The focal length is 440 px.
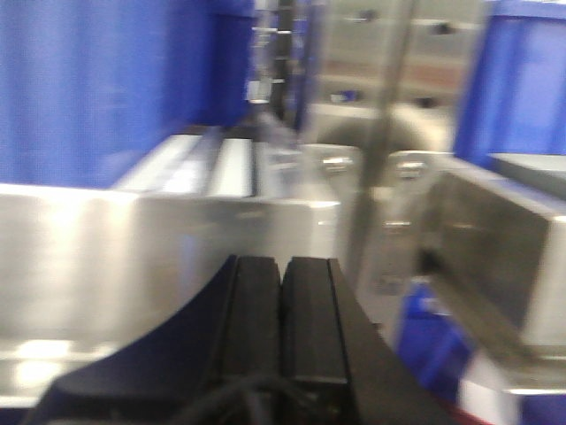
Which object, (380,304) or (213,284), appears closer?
(213,284)

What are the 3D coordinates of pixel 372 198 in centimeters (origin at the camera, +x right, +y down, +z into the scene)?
(7.6, 0.5, 33.5)

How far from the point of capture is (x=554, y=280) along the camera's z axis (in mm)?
241

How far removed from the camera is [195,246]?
187 millimetres

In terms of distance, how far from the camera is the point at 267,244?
7.52 inches

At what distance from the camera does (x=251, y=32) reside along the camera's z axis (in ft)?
2.045

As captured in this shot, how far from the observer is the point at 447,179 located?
1.041ft

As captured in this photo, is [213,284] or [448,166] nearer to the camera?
[213,284]

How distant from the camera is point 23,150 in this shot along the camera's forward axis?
21.5 cm

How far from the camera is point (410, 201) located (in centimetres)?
33.3

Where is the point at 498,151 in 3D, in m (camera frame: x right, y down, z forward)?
(0.243, -0.044, 0.474)

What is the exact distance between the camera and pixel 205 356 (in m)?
0.073

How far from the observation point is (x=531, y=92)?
1.496 feet

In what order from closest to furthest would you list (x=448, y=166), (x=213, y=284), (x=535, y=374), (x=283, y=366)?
(x=283, y=366), (x=213, y=284), (x=535, y=374), (x=448, y=166)

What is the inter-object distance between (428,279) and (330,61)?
0.186 meters

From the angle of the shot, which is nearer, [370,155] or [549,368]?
[549,368]

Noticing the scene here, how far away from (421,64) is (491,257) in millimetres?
136

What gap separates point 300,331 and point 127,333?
0.129 meters

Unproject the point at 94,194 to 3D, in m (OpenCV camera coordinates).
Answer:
(-0.074, 0.001, 0.181)

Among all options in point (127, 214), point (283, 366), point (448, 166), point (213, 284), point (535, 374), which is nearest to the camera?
point (283, 366)

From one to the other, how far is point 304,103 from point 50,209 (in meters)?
0.190

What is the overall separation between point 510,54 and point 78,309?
44.8 centimetres

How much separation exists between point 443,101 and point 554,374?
0.603ft
